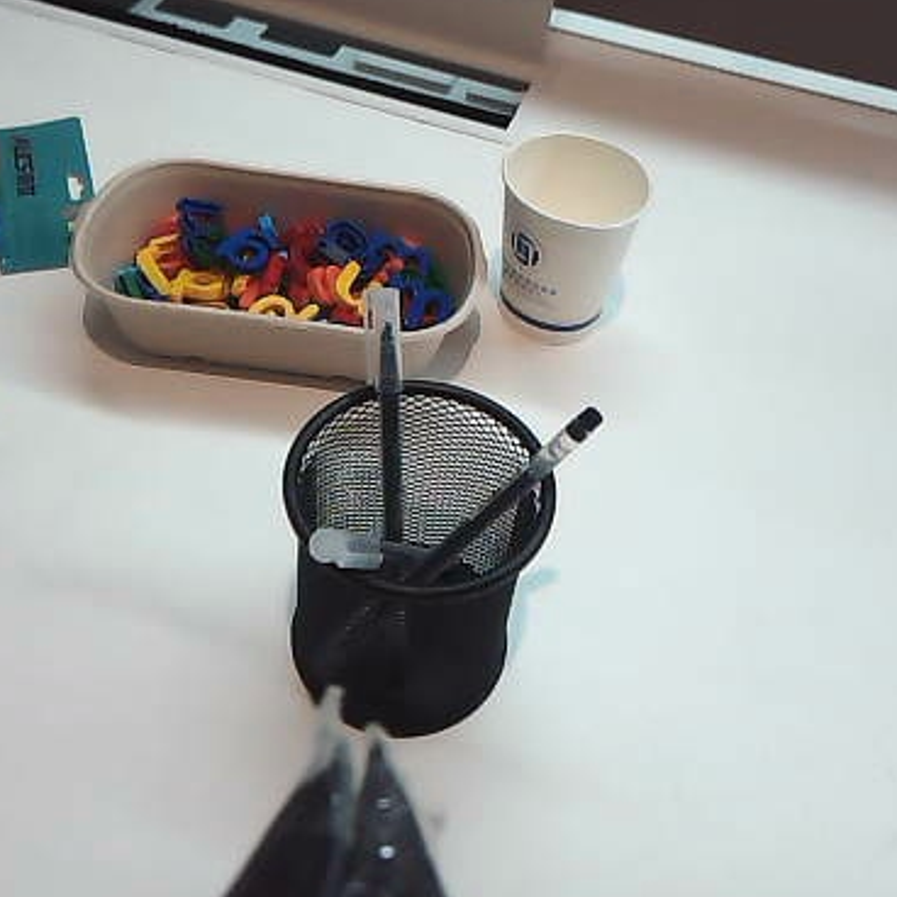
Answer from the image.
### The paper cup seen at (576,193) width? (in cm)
6.0 centimetres

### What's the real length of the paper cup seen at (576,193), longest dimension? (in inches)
3.9 inches

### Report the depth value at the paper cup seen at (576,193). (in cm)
55.2 centimetres

